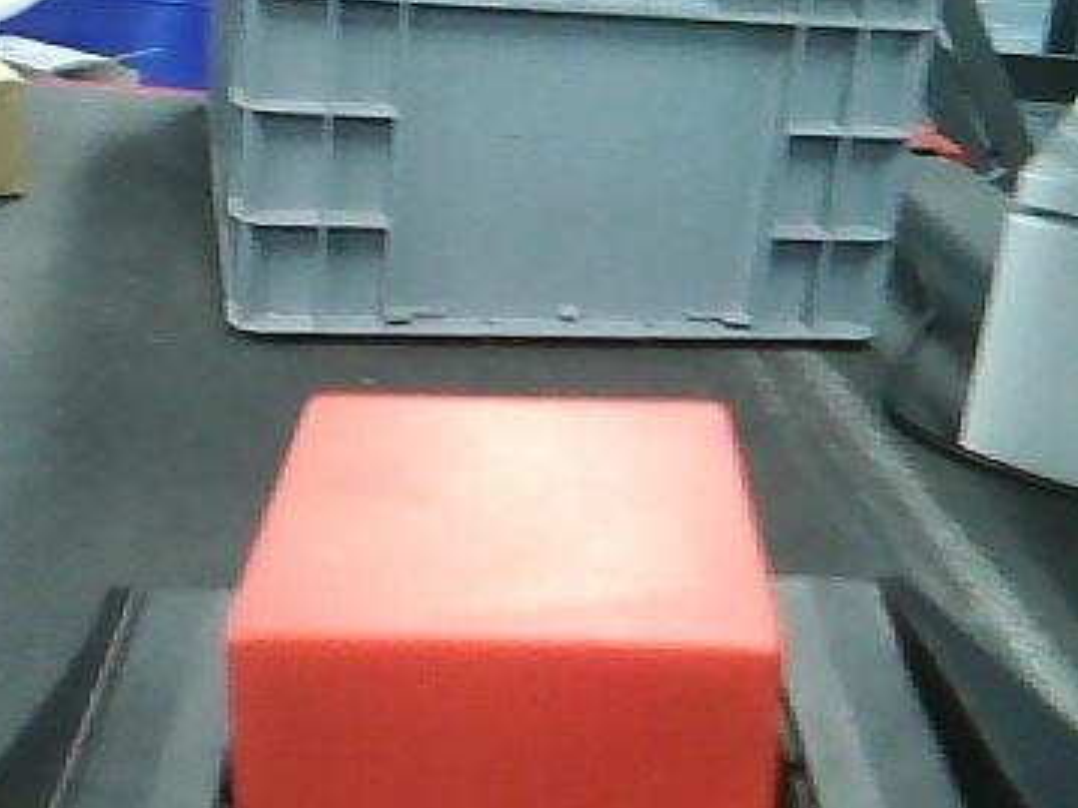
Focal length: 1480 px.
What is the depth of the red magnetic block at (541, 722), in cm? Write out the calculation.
Physical span ≈ 3.2 cm
Edges: (235, 722), (779, 722)
Span in pixels = 779 - 235 = 544 px
Depth = focal length × physical span / span in pixels = 1480 × 3.2 / 544 = 8.7 cm
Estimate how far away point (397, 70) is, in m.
0.799
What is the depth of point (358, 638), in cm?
8.6
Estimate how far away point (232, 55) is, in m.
0.798
